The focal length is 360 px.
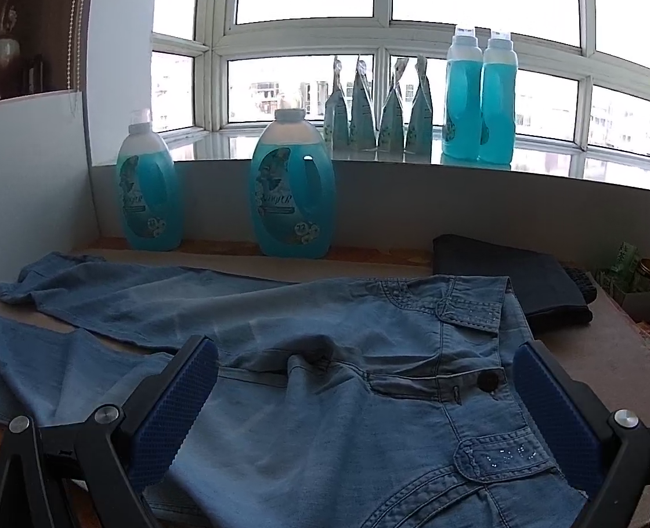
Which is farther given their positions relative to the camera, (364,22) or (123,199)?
(364,22)

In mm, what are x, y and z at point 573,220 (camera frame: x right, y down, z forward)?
(530, -86, 631)

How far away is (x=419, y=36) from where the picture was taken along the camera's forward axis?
3.775 ft

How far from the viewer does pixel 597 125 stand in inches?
45.64

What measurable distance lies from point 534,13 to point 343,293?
147.1 cm

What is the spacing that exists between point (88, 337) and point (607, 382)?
702 mm

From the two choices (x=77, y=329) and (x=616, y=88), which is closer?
(x=77, y=329)

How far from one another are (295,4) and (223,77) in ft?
1.45

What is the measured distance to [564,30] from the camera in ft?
3.39

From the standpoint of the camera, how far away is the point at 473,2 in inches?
42.46

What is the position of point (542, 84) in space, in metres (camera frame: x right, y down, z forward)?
(0.904, -0.751, 1.159)

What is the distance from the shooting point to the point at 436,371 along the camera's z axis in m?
0.36

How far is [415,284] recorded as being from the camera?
525 millimetres

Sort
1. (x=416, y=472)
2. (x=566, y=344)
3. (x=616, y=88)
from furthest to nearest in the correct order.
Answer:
1. (x=616, y=88)
2. (x=566, y=344)
3. (x=416, y=472)

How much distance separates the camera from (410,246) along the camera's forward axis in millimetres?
725

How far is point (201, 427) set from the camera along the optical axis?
0.31m

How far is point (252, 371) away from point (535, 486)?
310 mm
